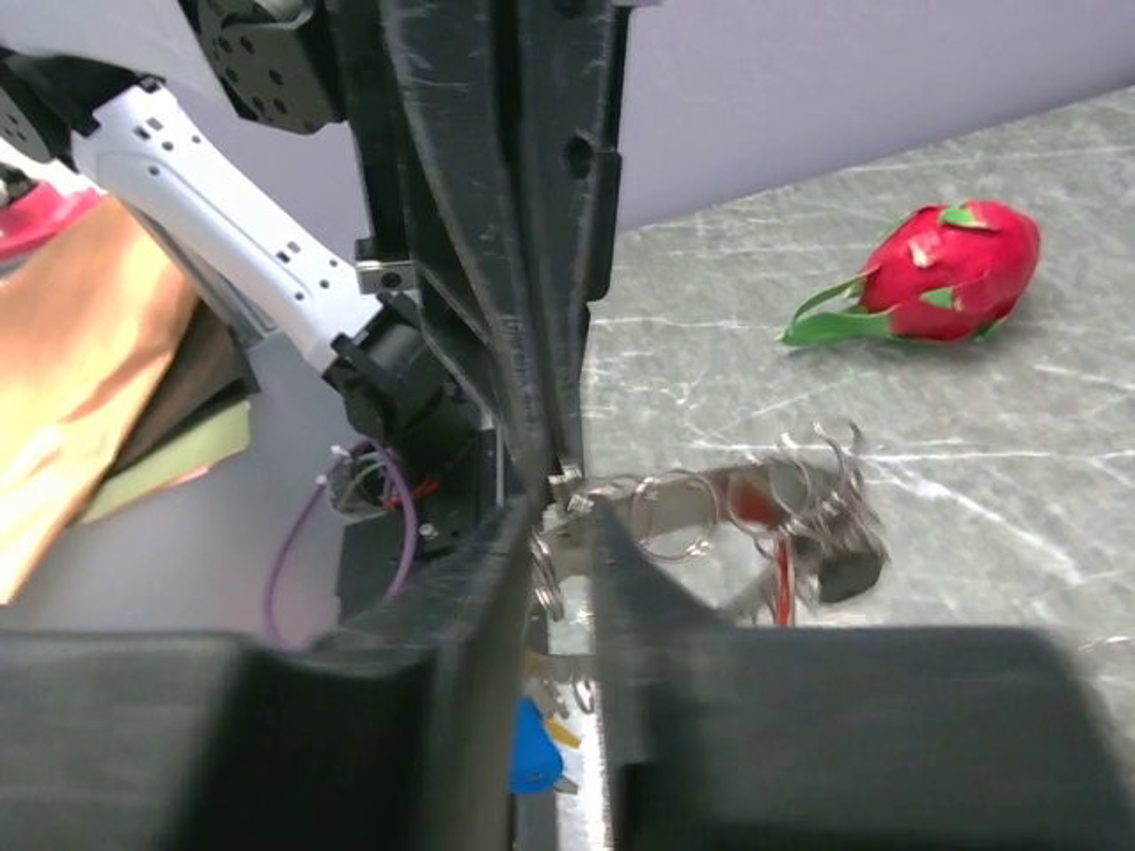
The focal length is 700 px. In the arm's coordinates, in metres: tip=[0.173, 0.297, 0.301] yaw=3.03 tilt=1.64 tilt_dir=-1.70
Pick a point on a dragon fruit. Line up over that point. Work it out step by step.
Dragon fruit: pixel (923, 273)
Spot straight below the gripper: (726, 843)
Gap right in the picture ≈ 0.185 m
Gap up in the picture ≈ 0.312 m
Picture right, in the arm's axes = (cos(yaw), sin(yaw)) = (cos(3.03), sin(3.03)) = (-0.994, 0.111)
Picture up, in the arm's axes = (-sin(yaw), cos(yaw)) = (-0.111, -0.994)
Move = gap right × picture right + gap up × picture up = 0.185 × (-0.994, 0.111) + 0.312 × (-0.111, -0.994) = (-0.219, -0.290) m
Goal = tip + move = (0.173, 0.297) + (-0.219, -0.290) = (-0.046, 0.007) m
Length of the move = √((-0.219)² + (-0.290)²) = 0.363 m
Lined up already (within 0.02 m)? 0.363 ≥ 0.02, so no
